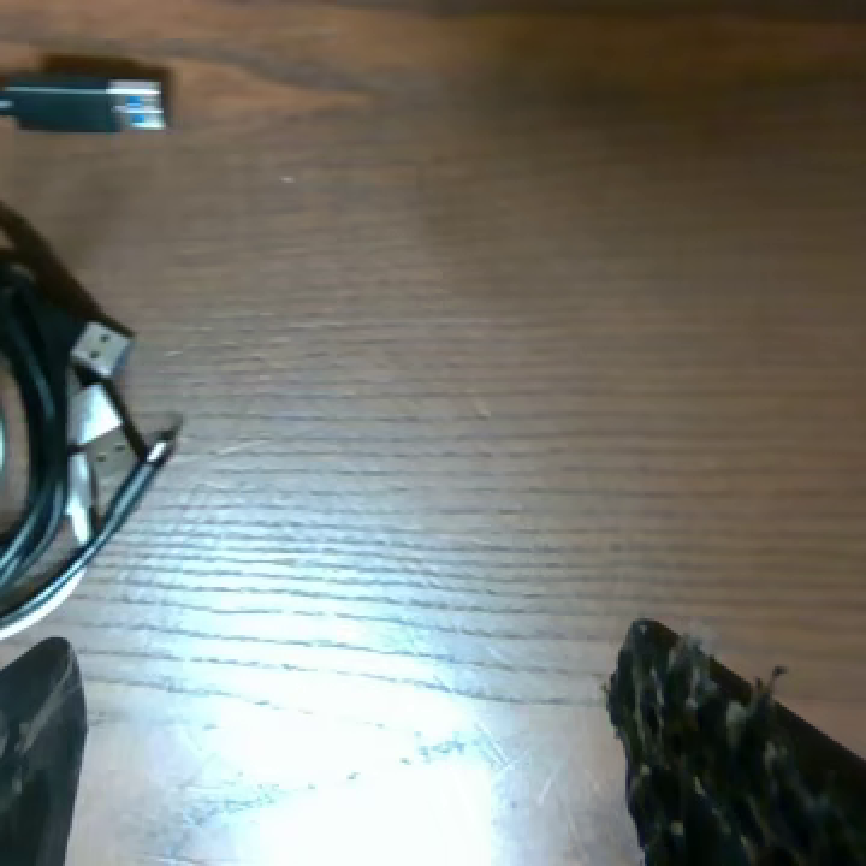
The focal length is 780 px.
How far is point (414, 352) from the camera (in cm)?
21.3
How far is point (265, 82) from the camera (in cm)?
20.5
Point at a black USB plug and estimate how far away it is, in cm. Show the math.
Position in the image: (56, 104)
Endpoints: (10, 104), (162, 104)
Span in pixels = 162 - 10 = 152 px
Physical span ≈ 4.1 cm
Distance from the camera = focal length · physical span / span in pixels = 780 · 4.1 / 152 = 21.0 cm
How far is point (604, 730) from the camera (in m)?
0.226
